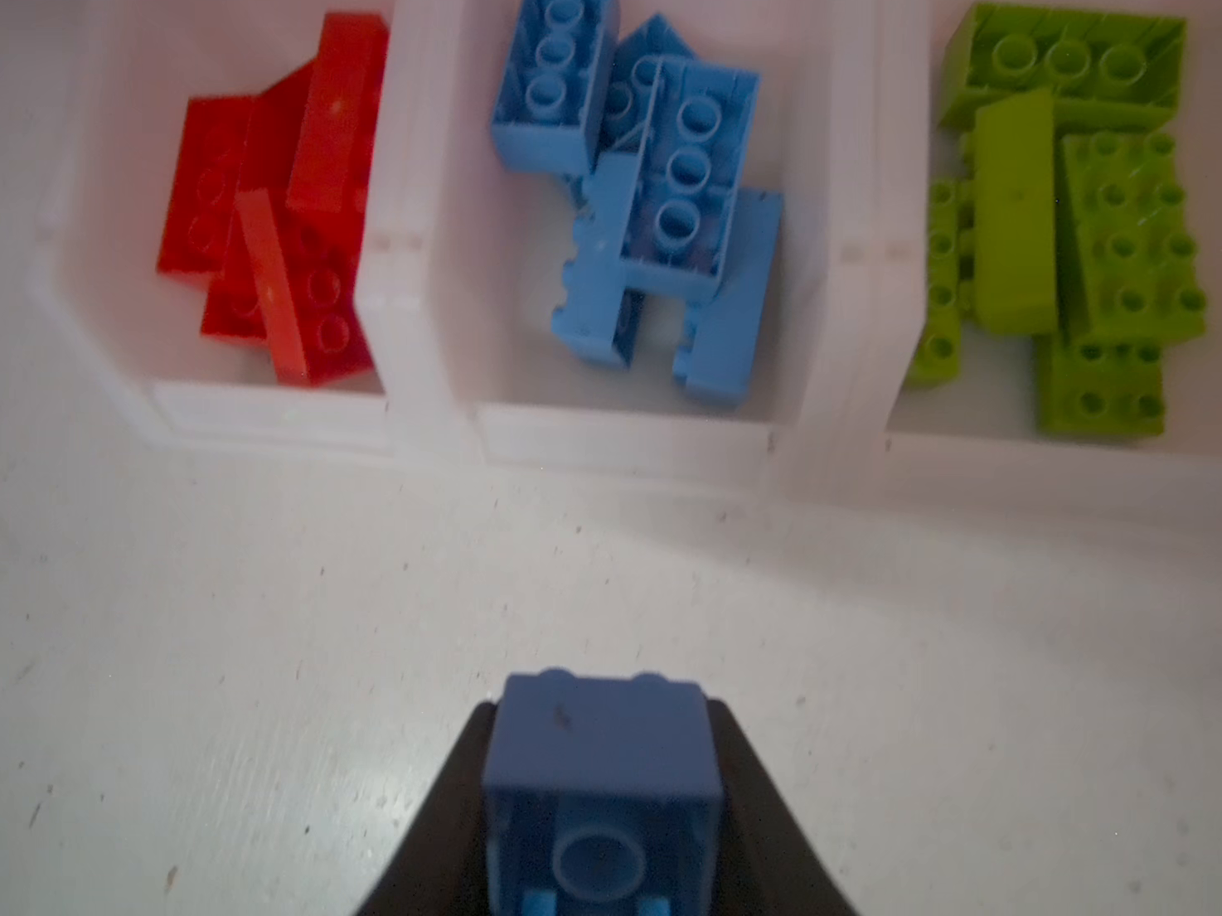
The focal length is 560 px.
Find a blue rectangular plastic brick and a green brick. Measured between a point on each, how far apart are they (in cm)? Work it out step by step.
Blue rectangular plastic brick: at (599, 776), depth ≈ 7.3 cm
Green brick: at (1108, 60), depth ≈ 18.4 cm
Gap across the image ≈ 23.0 cm
Depth gap = 18.4 - 7.3 = 11.1 cm
Total distance = √(gap across the image² + depth gap²) = √(23.0² + 11.1²) = 25.5 cm
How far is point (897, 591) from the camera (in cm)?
19.2
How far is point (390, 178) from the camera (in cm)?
15.4
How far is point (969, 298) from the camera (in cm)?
17.7
